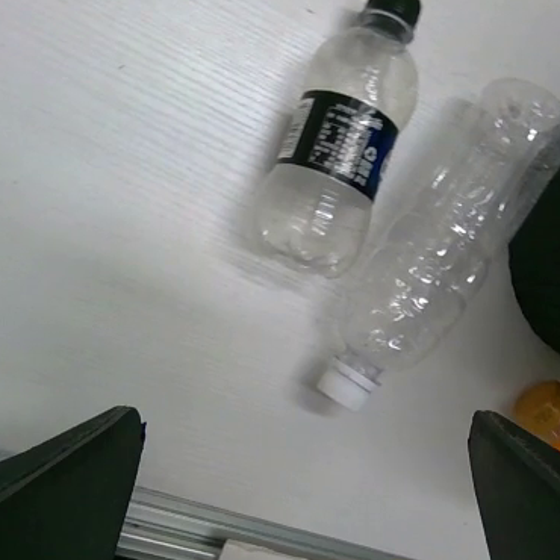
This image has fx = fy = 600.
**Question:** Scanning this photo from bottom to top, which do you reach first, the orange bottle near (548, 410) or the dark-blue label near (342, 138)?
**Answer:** the orange bottle

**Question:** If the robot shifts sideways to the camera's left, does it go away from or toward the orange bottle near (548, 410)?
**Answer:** away from

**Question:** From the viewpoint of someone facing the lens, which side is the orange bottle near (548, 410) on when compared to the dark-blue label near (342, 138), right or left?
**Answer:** left

